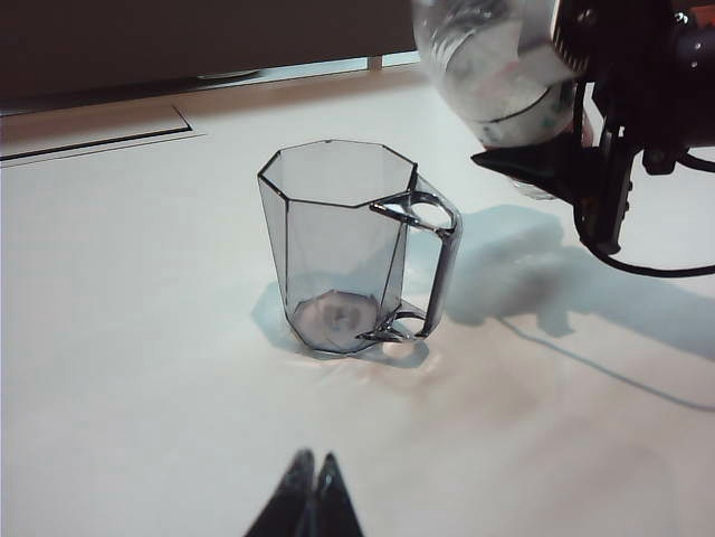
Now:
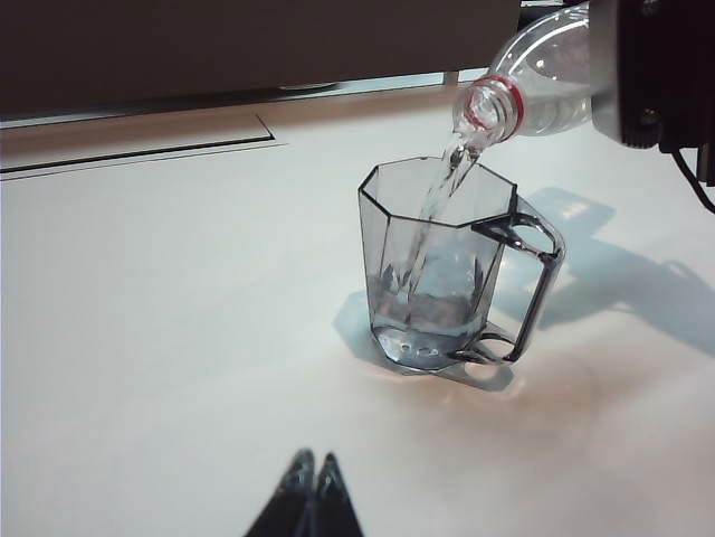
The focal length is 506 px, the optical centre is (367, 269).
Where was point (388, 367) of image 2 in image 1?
[306, 354]
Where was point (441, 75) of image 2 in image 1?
[365, 60]
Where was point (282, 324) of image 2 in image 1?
[197, 319]
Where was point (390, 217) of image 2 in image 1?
[288, 201]
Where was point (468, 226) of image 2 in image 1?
[367, 206]
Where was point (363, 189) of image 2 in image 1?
[263, 175]
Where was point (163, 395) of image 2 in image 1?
[68, 400]
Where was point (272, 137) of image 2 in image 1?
[189, 128]
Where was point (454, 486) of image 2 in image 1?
[368, 464]
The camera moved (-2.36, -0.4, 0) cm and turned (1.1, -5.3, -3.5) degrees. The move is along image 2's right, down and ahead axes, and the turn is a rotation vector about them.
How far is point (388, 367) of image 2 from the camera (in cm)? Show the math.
In image 1: (306, 354)
Lens distortion: small
Without the rotation = (306, 354) rotated by (-1.1, 5.3, 3.5) degrees = (348, 361)
Shift in x = 348 - 388 = -40 px
Pixels from centre = 348 - 367 = -19 px
Depth = (focal length * move right - pixels from centre * move ahead) / shift = (506 * (-2.36) - (-19) * 0) / (-40) = (-1194.16 - 0) / (-40) = -1194.16 / (-40) = 29.9 cm
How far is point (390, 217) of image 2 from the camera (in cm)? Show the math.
In image 1: (288, 201)
Lens distortion: small
Without the rotation = (288, 201) rotated by (-1.1, 5.3, 3.5) degrees = (339, 208)
Shift in x = 339 - 390 = -51 px
Pixels from centre = 339 - 367 = -28 px
Depth = (focal length * move right - pixels from centre * move ahead) / shift = (506 * (-2.36) - (-28) * 0) / (-51) = (-1194.16 - 0) / (-51) = -1194.16 / (-51) = 23.4 cm
